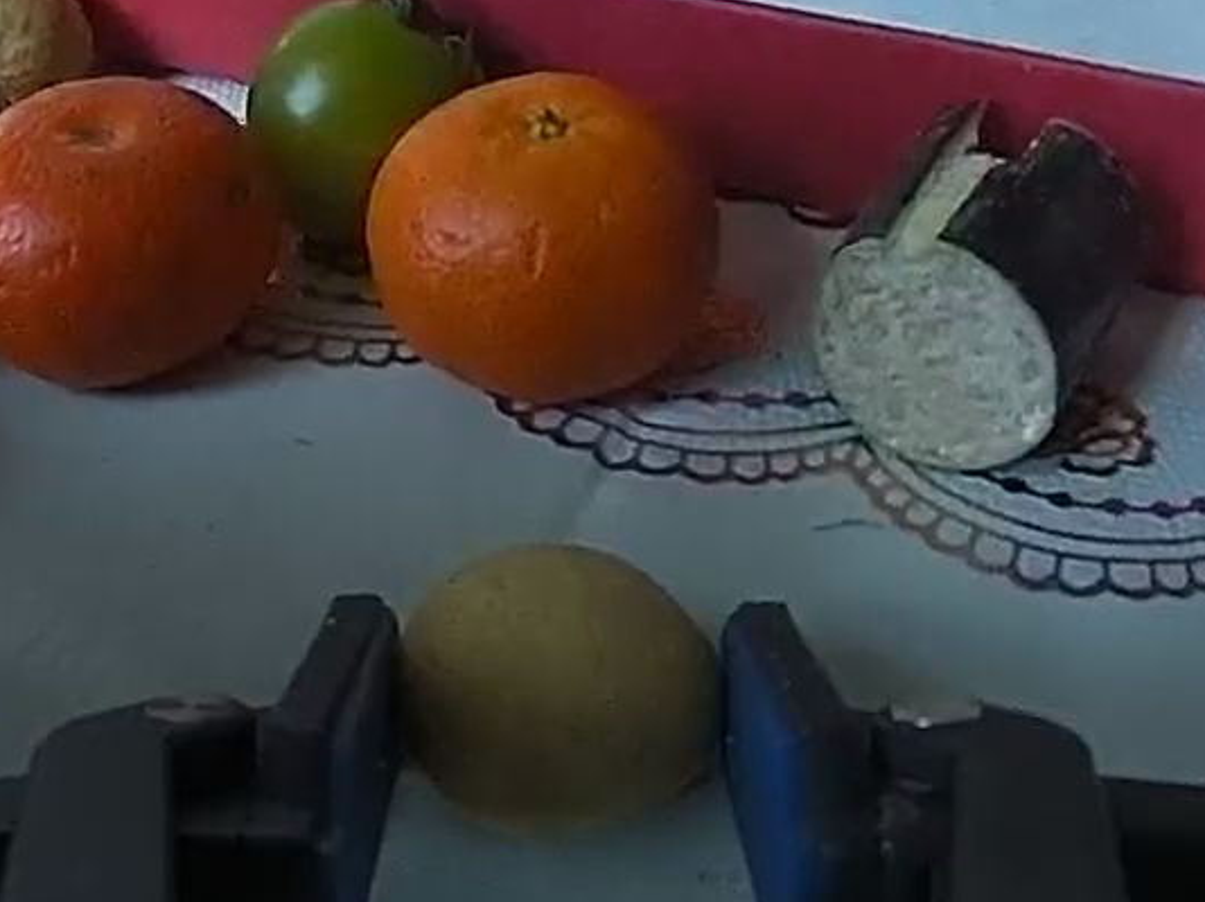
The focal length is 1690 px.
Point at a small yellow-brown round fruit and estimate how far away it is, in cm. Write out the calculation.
Location: (558, 686)
Opposite edges: (559, 544), (559, 828)
Apparent span = 828 - 544 = 284 px
Physical span ~ 2.4 cm
Distance = focal length * physical span / apparent span = 1690 * 2.4 / 284 = 14.3 cm
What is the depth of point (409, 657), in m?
0.14
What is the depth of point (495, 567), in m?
0.14
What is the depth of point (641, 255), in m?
0.20
